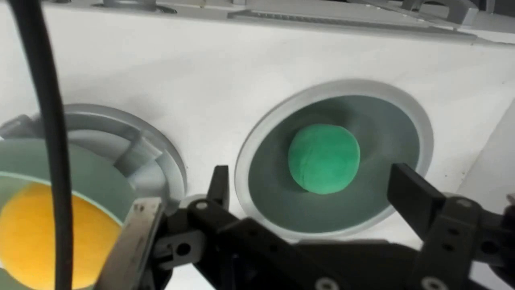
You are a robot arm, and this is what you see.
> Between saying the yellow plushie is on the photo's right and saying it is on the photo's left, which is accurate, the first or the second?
The second.
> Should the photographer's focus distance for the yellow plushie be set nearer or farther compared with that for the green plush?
Nearer.
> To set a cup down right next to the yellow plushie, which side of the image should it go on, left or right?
Left.
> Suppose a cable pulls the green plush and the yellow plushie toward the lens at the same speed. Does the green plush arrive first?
No.
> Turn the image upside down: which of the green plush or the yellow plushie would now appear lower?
The green plush.
